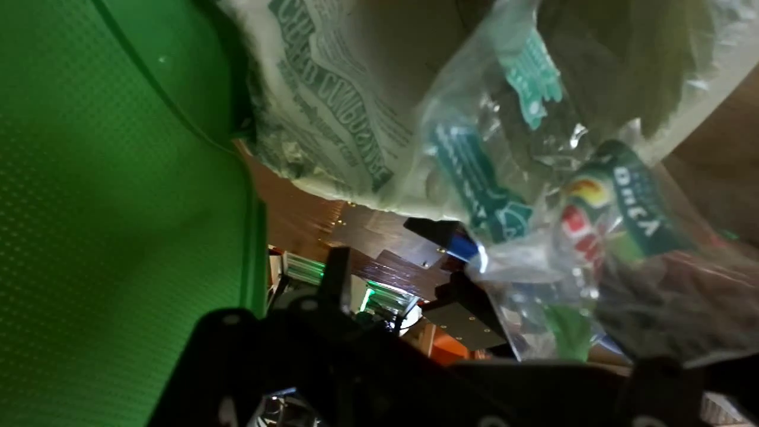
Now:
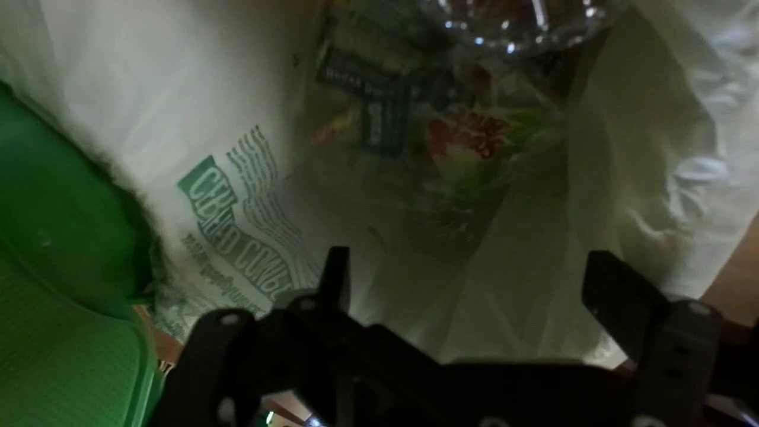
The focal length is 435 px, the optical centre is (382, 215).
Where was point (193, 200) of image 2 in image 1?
[282, 24]
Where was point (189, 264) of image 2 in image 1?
[283, 90]
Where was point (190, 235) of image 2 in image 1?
[282, 61]
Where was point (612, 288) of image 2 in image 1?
on the gripper
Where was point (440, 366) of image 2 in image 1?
on the gripper
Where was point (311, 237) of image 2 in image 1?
[376, 74]
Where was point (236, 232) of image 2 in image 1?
[313, 65]
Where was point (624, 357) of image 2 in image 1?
[684, 130]
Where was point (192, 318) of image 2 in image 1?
[288, 145]
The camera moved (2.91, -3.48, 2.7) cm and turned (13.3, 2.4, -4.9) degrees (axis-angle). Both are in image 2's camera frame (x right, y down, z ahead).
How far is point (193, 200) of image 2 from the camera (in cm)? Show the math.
Same point in image 1: (282, 24)
Lens distortion: small
Corrected for the turn = (282, 24) rotated by (-13.3, -2.4, 4.9) degrees = (282, 126)
Shift in x = 282 − 193 = 89 px
Pixels from centre = 282 − 382 = -100 px
Depth = (focal length × move right − pixels from centre × move ahead) / shift = (435 × 2.91 − (-100) × 2.7) / 89 = (1265.85 − (-270)) / 89 = 1535.85 / 89 = 17.3 cm
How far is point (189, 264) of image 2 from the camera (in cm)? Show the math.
Same point in image 1: (283, 90)
Lens distortion: small
Corrected for the turn = (283, 90) rotated by (-13.3, -2.4, 4.9) degrees = (274, 185)
Shift in x = 274 − 189 = 85 px
Pixels from centre = 274 − 382 = -108 px
Depth = (focal length × move right − pixels from centre × move ahead) / shift = (435 × 2.91 − (-108) × 2.7) / 85 = (1265.85 − (-291.6)) / 85 = 1557.45 / 85 = 18.3 cm
